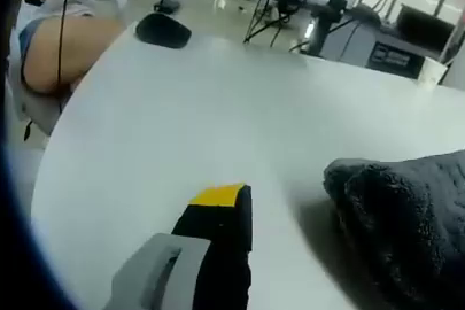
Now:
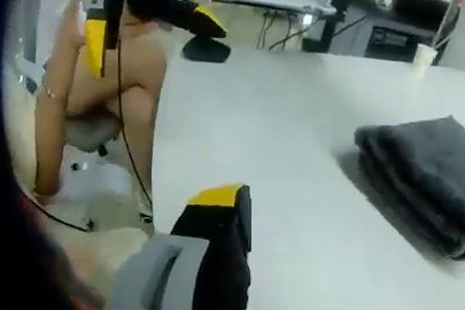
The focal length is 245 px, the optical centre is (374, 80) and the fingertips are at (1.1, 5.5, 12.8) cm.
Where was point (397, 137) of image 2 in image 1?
[399, 184]
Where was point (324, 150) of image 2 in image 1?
[276, 188]
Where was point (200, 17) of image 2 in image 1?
out of view
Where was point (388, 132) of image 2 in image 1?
[383, 175]
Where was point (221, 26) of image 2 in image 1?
out of view
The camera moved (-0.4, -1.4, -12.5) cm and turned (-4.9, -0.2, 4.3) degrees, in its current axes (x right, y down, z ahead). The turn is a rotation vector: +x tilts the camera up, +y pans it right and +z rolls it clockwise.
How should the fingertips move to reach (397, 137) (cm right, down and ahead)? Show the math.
In image 1: (399, 184)
Lens distortion: too large to triangulate
Depth by eye ≈ 24.8 cm
Right of the camera = (x - centre x) · depth / focal length = (397 - 374) · 24.8 / 245 = 2.3 cm
Down from the camera = (y - centre y) · depth / focal length = (137 - 80) · 24.8 / 245 = 5.8 cm
Offset = (right, down, depth) - fingertips = (2.3, 5.8, 24.8) - (1.1, 5.5, 12.8) = (1.2, 0.3, 12.0) cm
Between the fingers? no
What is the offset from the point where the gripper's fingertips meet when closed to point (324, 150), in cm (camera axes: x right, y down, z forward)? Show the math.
In image 1: (276, 188)
Lens distortion: too large to triangulate
Depth by eye ≈ 29.5 cm
Right of the camera ≈ -6.4 cm
Down from the camera ≈ 8.9 cm
Offset = (right, down, depth) - fingertips = (-6.4, 8.9, 29.5) - (1.1, 5.5, 12.8) = (-7.5, 3.4, 16.7) cm
Between the fingers? no
